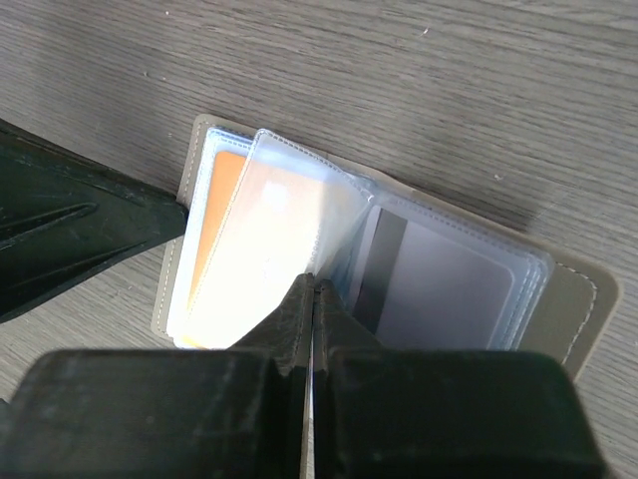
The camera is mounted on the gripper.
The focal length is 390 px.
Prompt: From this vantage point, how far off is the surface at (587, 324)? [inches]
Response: 4.8 in

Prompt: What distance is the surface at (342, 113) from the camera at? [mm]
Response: 141 mm

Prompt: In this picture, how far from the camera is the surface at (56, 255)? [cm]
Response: 13.5 cm

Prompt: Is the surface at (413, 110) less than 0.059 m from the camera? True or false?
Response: False

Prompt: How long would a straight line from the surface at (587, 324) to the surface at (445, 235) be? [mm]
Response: 56 mm

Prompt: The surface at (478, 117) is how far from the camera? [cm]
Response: 12.5 cm

